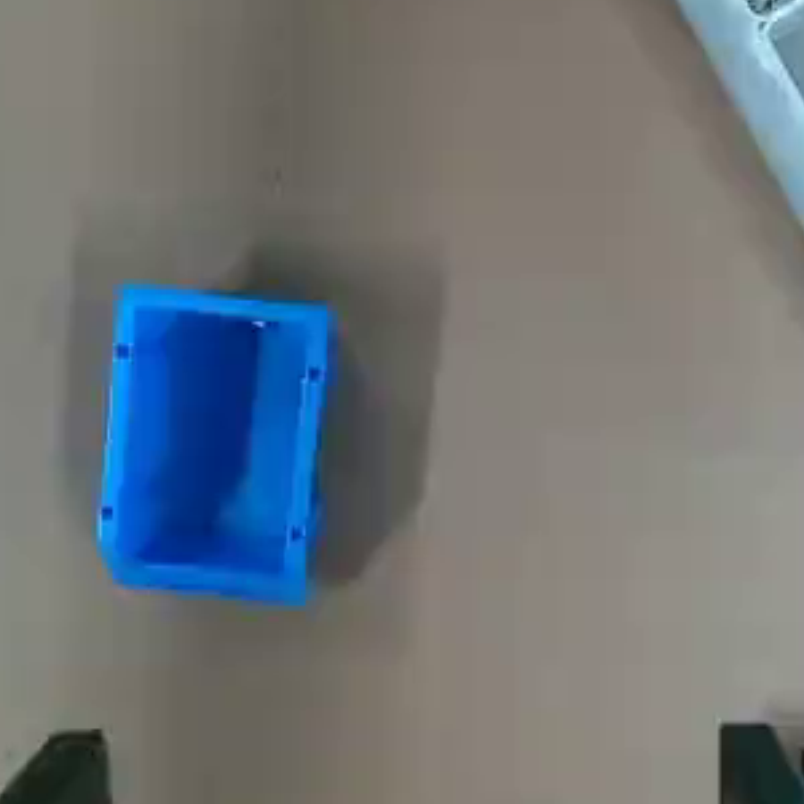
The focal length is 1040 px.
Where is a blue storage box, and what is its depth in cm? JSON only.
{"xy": [218, 384], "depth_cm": 63.0}
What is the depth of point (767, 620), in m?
0.654
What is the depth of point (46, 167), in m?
0.622
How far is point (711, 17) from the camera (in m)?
0.574
